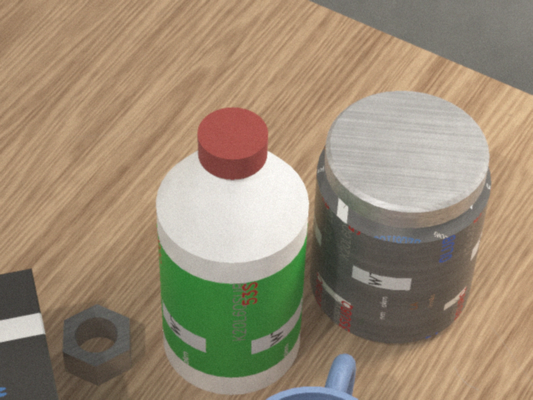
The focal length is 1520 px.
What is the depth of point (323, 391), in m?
0.646
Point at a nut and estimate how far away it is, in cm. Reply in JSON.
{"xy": [91, 328], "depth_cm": 74.8}
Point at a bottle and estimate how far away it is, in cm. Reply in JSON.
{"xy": [231, 257], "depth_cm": 65.5}
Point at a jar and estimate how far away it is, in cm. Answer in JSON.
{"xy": [398, 216], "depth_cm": 68.0}
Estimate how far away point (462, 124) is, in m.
0.710
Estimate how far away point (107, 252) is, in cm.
79.0
